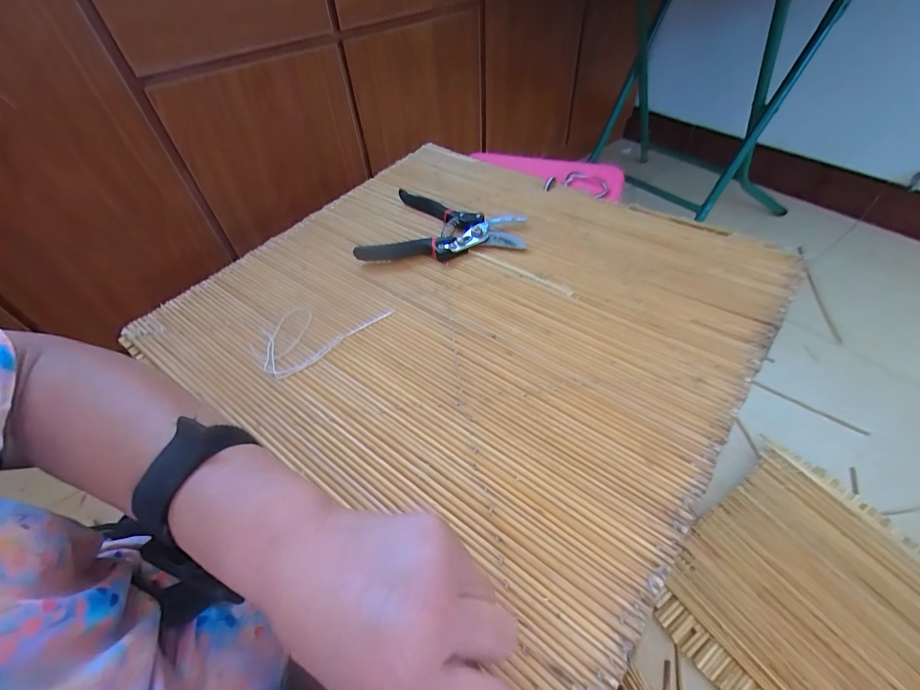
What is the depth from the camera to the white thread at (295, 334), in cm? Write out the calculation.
Edges: (280, 378), (390, 309)
Physical size across the view ≈ 13.5 cm
Apparent size = √((390 - 280)² + (378 - 309)²) = 130 px
Focal length ≈ 410 px
Distance from the camera = focal length × physical size / apparent size = 410 × 13.5 / 130 = 42.6 cm
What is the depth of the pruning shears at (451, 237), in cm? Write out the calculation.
Edges: (353, 249), (525, 246)
Physical size across the view ≈ 21.4 cm
Apparent size = √((525 - 353)² + (249 - 246)²) = 172 px
Distance from the camera = focal length × physical size / apparent size = 410 × 21.4 / 172 = 51.0 cm
